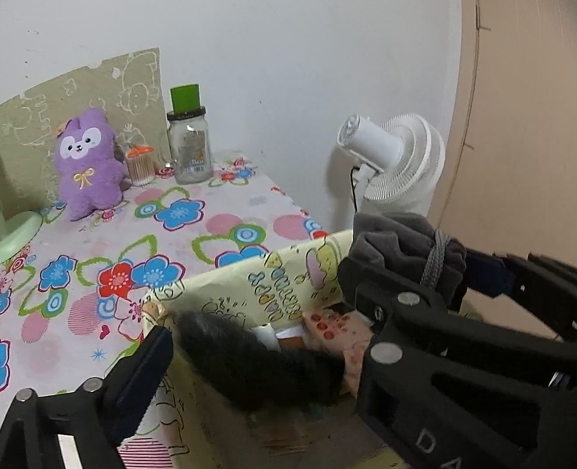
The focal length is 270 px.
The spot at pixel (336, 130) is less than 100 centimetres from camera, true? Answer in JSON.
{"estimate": true}
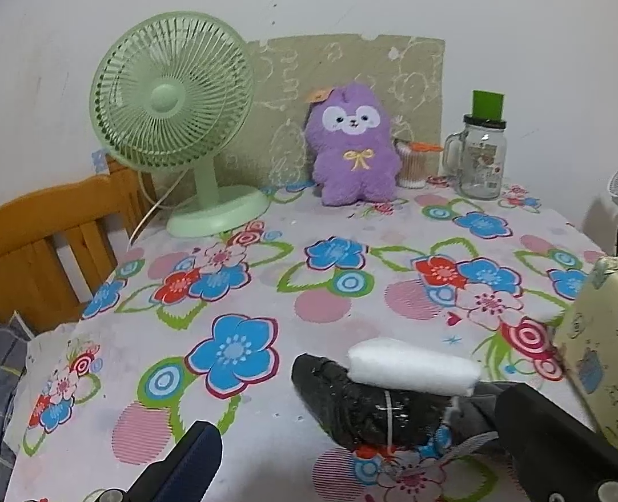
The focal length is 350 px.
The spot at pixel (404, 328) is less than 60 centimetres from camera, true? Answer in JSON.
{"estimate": true}
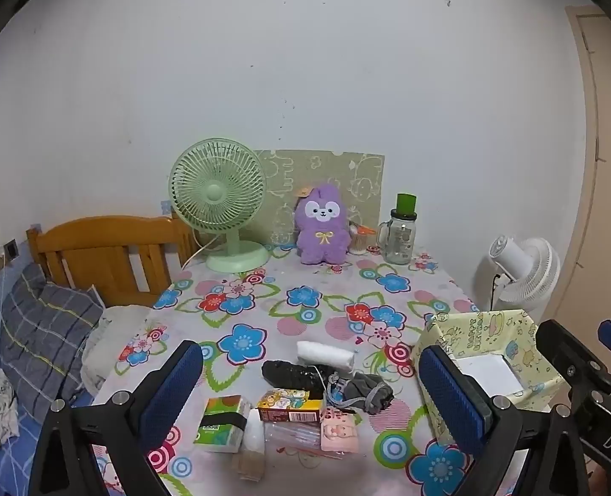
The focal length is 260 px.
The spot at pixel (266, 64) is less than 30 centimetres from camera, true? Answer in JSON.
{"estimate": false}
